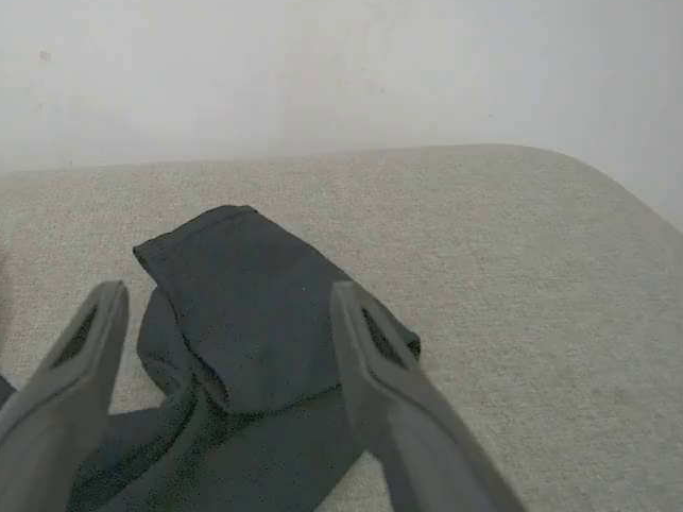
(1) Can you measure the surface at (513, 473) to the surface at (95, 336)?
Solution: About 6.7 inches.
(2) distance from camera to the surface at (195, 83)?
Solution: About 18.8 inches.
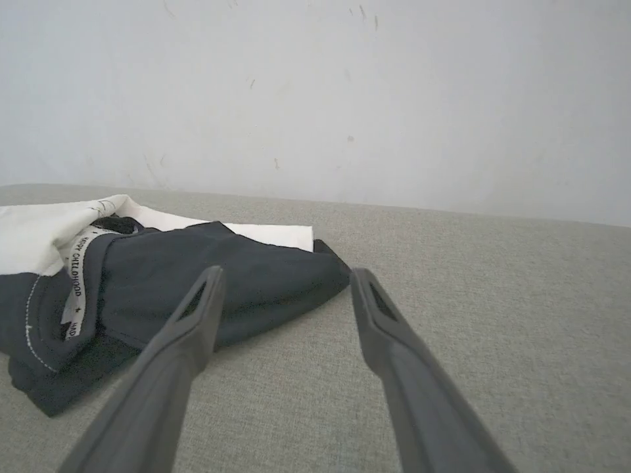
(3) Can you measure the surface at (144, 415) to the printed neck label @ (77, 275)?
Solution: About 7.7 inches.
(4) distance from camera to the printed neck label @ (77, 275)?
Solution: About 8.1 inches.
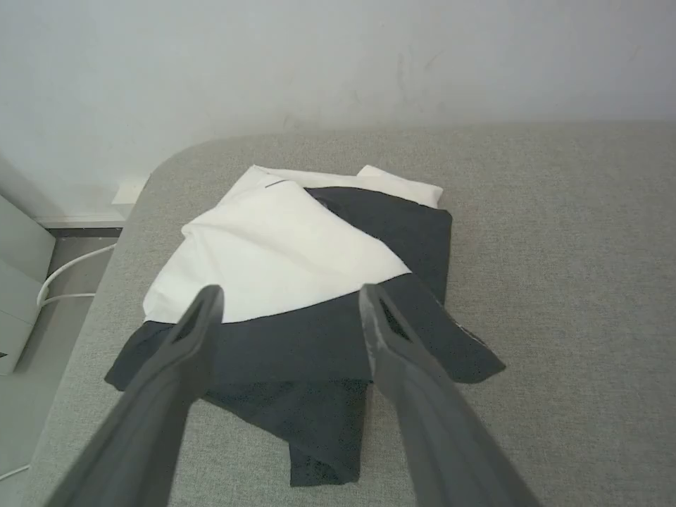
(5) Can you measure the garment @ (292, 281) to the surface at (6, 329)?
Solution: About 29.8 inches.
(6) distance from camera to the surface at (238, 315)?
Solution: About 8.4 inches.
